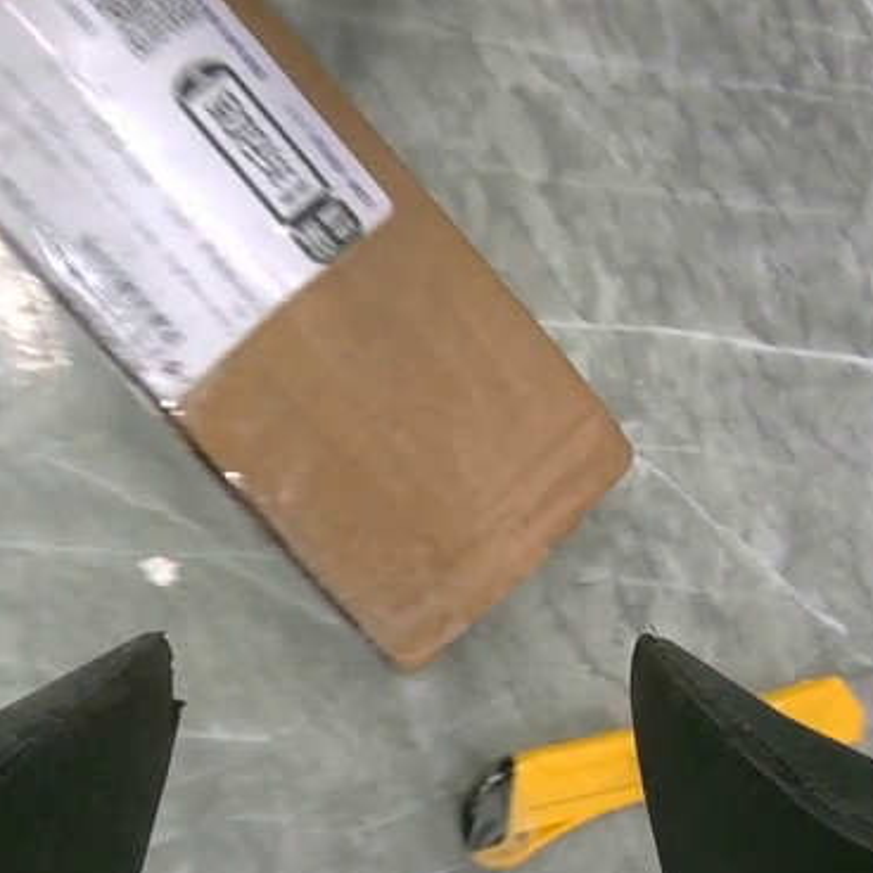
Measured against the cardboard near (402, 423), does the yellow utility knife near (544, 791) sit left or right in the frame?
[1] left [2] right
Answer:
[2]
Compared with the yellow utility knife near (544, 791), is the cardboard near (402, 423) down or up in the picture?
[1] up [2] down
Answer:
[1]
